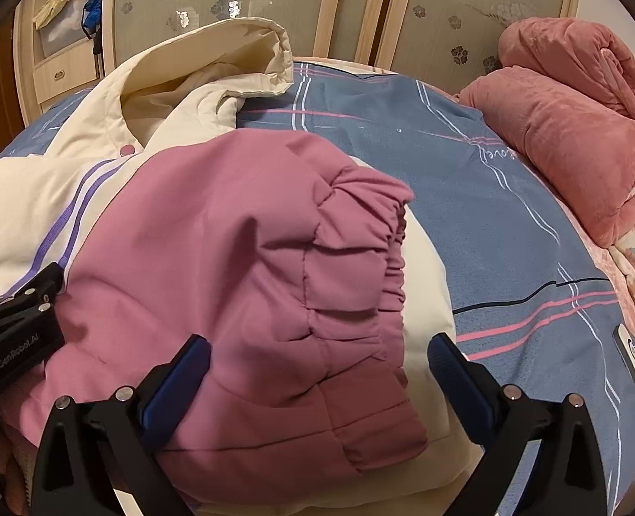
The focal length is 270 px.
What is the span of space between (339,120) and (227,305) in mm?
333

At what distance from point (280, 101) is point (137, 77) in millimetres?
231

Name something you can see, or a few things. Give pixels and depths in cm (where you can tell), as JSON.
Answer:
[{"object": "rolled pink blanket", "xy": [583, 123]}, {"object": "cuff", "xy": [379, 239], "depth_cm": 9.3}, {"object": "blue bedsheet", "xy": [496, 205], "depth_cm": 26.6}]

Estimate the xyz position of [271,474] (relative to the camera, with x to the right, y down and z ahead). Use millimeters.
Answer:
(-16, 74, 67)

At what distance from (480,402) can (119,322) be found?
14.8 centimetres

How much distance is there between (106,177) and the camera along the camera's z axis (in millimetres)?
111

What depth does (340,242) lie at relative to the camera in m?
0.089

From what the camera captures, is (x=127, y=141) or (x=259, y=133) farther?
(x=127, y=141)

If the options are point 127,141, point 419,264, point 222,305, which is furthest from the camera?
point 127,141

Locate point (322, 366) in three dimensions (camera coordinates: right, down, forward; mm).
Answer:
(2, 36, 84)

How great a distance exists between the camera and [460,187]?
27.7cm

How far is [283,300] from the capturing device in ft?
0.291

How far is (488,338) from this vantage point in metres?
0.149

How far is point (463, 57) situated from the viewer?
0.672m

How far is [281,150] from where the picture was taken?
106 millimetres

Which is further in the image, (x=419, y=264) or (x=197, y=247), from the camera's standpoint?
(x=419, y=264)

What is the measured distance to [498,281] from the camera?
0.186 meters

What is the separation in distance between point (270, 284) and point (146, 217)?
6.6 centimetres
